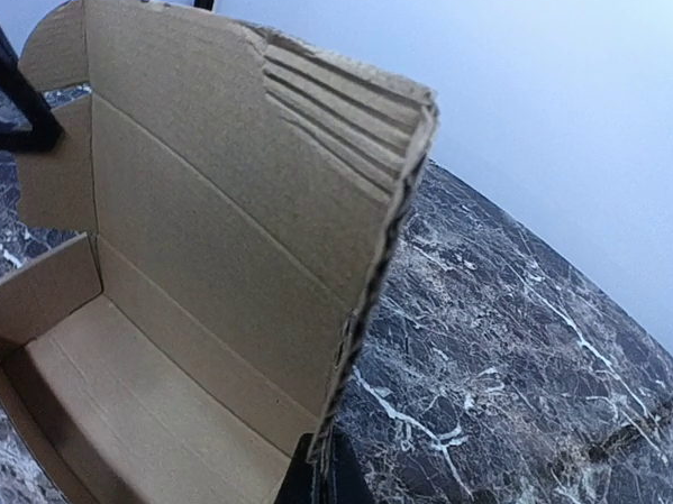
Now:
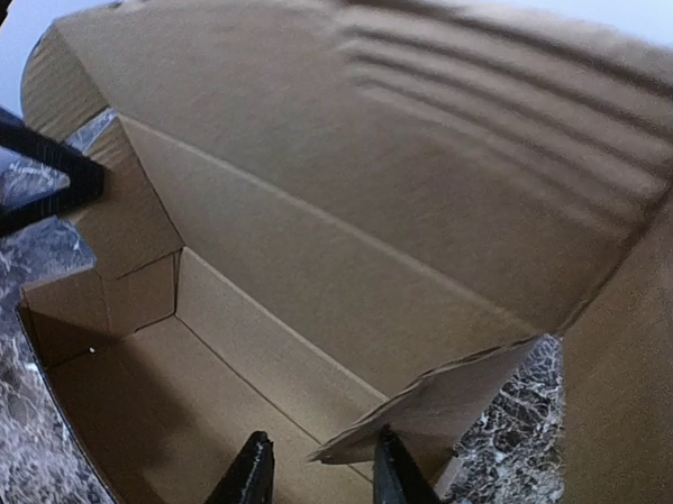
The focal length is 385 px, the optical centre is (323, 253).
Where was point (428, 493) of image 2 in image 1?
on the gripper
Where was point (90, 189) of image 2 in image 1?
moved
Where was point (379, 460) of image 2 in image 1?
on the gripper
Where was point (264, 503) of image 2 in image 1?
on the gripper
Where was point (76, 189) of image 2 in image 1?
moved
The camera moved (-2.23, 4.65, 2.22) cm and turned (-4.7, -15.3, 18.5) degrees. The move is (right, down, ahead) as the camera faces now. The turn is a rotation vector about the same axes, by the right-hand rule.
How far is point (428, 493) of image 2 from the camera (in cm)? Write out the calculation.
In image 1: it moves with the camera, so can't triangulate
Estimated depth ≈ 6.3 cm
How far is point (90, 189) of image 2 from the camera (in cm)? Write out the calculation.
In image 1: it moved, so can't triangulate
Estimated depth ≈ 14.5 cm
